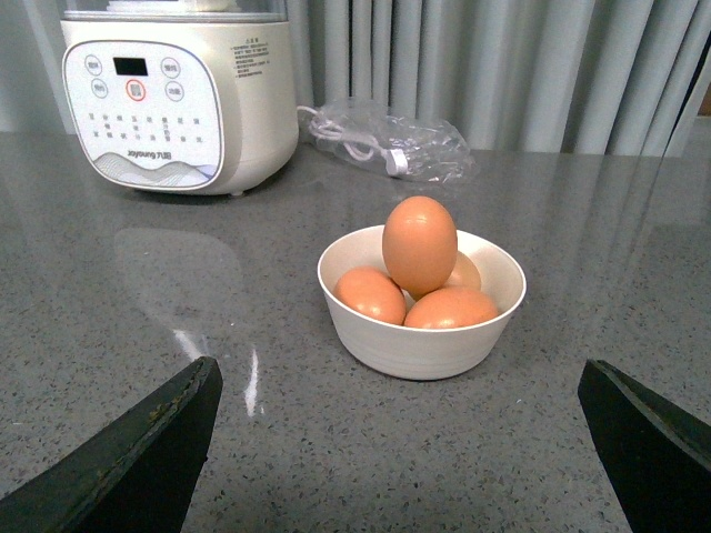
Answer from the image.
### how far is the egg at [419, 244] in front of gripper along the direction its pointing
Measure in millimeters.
133mm

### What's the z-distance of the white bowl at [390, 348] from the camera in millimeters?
224mm

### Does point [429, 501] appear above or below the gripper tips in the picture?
below

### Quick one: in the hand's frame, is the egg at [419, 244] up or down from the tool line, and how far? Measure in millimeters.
down by 35mm

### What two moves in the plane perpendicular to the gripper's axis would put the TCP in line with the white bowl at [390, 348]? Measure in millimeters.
right by 9mm / down by 76mm

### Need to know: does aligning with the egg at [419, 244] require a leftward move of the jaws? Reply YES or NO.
NO

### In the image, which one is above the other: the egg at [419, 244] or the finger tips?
the egg at [419, 244]

